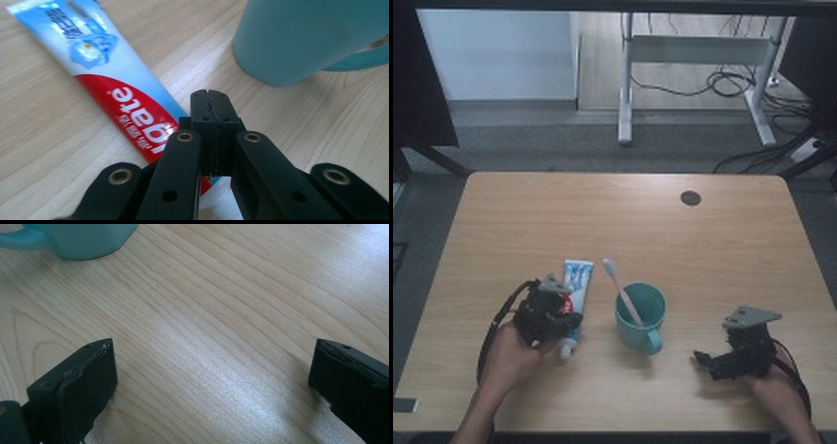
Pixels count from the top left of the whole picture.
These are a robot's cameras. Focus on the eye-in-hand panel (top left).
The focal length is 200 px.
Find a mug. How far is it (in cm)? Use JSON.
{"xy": [298, 41], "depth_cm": 11.9}
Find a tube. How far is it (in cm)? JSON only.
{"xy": [114, 91], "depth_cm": 11.9}
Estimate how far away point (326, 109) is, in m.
0.176
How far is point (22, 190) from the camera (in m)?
0.119
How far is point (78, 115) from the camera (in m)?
0.138
